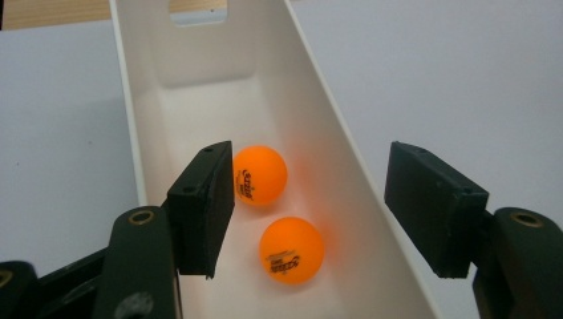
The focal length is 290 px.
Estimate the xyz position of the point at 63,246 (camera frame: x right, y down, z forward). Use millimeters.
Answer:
(-144, 57, 189)

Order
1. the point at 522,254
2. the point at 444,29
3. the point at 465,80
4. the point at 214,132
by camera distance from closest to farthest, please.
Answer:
1. the point at 522,254
2. the point at 214,132
3. the point at 465,80
4. the point at 444,29

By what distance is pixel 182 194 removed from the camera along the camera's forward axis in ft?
0.23

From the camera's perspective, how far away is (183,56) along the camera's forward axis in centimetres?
22.6

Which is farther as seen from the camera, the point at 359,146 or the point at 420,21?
the point at 420,21

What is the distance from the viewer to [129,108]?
12.5cm

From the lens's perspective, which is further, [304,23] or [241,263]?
[304,23]

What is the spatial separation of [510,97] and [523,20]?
146mm

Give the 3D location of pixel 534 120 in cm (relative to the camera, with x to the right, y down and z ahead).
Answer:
(25.8, -4.0, 29.1)

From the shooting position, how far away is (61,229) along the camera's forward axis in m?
0.19

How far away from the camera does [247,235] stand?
203 millimetres

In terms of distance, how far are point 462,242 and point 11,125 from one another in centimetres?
29.6

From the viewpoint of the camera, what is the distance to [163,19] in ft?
0.65

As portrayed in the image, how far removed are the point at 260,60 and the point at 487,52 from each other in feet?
0.89

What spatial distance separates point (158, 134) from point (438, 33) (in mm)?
323

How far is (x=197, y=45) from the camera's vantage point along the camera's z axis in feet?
0.73

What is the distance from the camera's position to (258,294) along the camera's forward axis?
0.19 m
